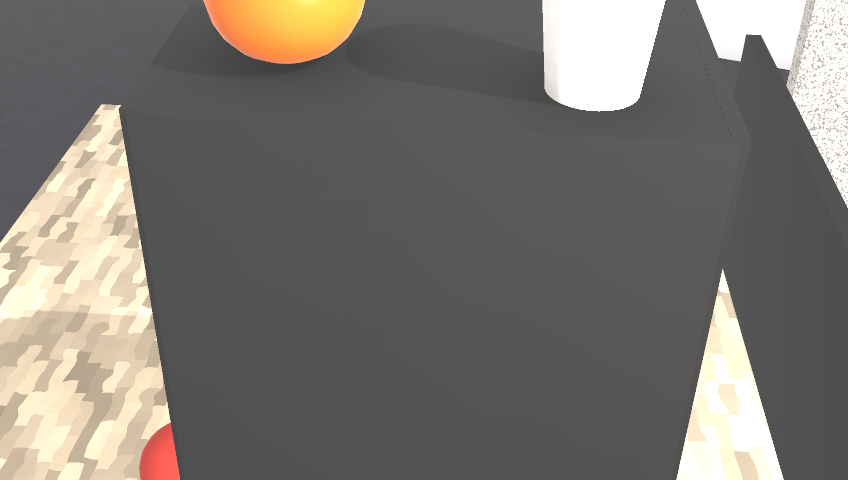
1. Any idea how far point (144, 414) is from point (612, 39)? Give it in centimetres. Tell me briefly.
Going straight from point (144, 414) to point (612, 39) covers 68.3 centimeters.
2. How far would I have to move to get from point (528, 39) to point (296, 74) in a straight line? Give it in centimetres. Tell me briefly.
In the real scene, point (528, 39) and point (296, 74) are separated by 12.7 centimeters, point to point.
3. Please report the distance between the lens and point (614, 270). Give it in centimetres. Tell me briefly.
The distance between the lens and point (614, 270) is 49.9 centimeters.
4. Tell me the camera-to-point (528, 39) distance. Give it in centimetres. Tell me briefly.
Point (528, 39) lies at roughly 54.7 centimeters from the camera.
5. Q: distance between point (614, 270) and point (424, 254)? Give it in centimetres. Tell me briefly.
From point (614, 270) to point (424, 254) it is 9.2 centimeters.
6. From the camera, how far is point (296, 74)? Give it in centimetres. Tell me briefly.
The distance between the lens and point (296, 74) is 50.7 centimeters.
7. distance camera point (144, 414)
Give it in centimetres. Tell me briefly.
Along the camera's viewing axis, point (144, 414) is 98.5 centimeters out.
